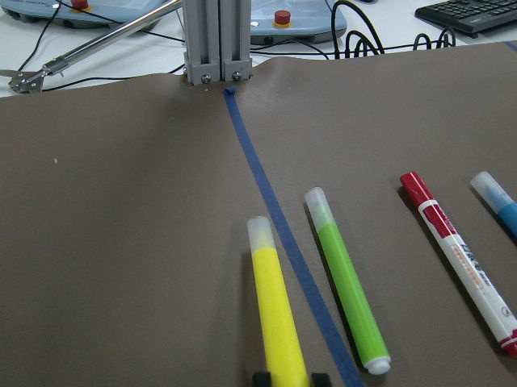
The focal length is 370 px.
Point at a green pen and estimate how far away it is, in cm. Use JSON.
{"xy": [372, 350], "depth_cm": 20.7}
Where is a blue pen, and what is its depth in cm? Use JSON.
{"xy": [483, 183], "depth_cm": 30.3}
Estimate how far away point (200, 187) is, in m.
0.300
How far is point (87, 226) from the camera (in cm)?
26.9
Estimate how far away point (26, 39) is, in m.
0.668
